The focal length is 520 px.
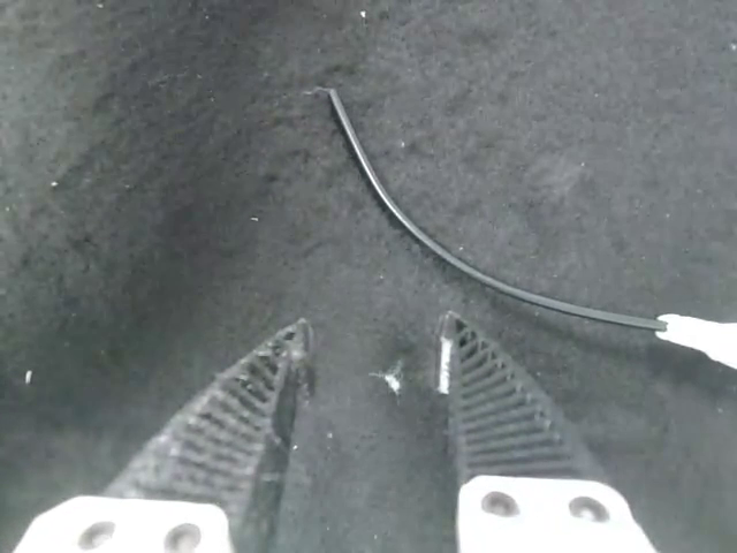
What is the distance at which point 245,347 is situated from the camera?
15.5cm

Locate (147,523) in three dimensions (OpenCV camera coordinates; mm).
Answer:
(-29, 35, 72)

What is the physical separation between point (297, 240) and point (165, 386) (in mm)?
58

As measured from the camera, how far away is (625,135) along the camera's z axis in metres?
0.170

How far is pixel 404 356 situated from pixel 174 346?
6.8 centimetres

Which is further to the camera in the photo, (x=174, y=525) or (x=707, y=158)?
(x=707, y=158)

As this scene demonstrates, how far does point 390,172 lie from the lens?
164mm

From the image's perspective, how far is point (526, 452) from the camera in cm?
8.9

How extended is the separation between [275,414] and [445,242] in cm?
8.5

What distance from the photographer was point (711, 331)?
0.491 ft

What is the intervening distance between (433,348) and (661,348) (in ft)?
0.234

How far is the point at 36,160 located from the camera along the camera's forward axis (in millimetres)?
157

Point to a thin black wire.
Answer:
[461,265]

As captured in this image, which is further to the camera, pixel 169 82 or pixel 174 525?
pixel 169 82

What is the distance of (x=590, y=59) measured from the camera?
17.2cm

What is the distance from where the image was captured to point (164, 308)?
0.509 ft

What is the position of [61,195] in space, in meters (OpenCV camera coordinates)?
(-0.090, -0.022, 0.157)
